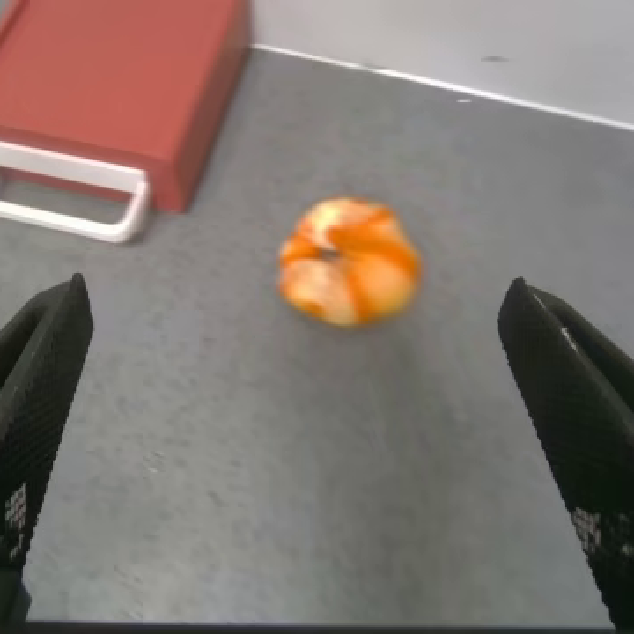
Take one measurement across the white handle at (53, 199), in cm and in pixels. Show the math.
Real size ~ 6.0 cm
Edge pixels: (48, 227), (63, 155)
Size in the image = sqrt((63 - 48)**2 + (227 - 155)**2) = 74 px
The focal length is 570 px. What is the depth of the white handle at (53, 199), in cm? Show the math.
Distance = focal length * real size / size in the image = 570 * 6.0 / 74 = 46.2 cm
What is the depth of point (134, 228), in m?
0.451
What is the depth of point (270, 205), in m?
0.492
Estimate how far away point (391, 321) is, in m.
0.446
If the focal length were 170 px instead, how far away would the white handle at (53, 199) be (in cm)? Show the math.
Distance = focal length * real size / size in the image = 170 * 6.0 / 74 = 13.8 cm
